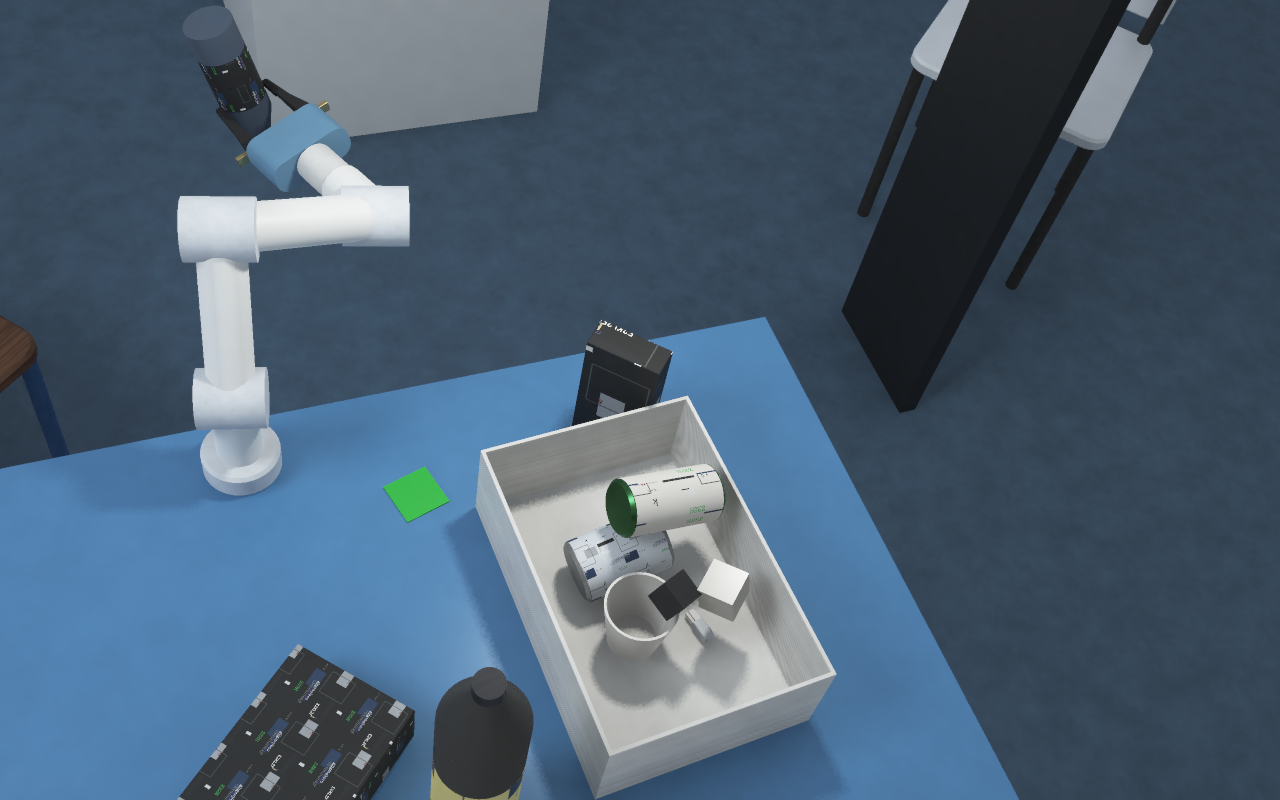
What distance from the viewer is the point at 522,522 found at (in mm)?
1586

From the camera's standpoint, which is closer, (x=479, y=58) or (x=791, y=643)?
(x=791, y=643)

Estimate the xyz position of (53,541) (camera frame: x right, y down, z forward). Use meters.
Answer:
(-0.654, 0.158, 1.486)

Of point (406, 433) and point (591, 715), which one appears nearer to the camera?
point (591, 715)

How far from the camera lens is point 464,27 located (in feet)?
9.505

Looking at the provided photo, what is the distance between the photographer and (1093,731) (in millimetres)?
2413

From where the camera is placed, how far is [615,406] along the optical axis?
160.4 cm

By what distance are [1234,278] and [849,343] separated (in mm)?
1030

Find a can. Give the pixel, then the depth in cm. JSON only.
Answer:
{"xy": [614, 558], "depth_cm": 148.8}

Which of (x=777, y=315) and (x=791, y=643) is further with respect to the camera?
(x=777, y=315)

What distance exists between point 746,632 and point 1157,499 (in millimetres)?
1539

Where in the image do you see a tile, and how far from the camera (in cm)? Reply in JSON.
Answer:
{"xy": [416, 494], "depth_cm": 158.8}

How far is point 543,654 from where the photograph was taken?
1.457 metres

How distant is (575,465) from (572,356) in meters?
0.201

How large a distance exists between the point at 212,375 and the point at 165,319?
1.319 meters

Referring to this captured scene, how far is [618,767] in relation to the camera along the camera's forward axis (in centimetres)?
134.7

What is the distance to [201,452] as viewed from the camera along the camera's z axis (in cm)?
154.4

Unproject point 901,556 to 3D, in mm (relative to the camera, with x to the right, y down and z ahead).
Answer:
(506, 303, 2577)

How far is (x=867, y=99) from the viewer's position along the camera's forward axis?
11.111 feet
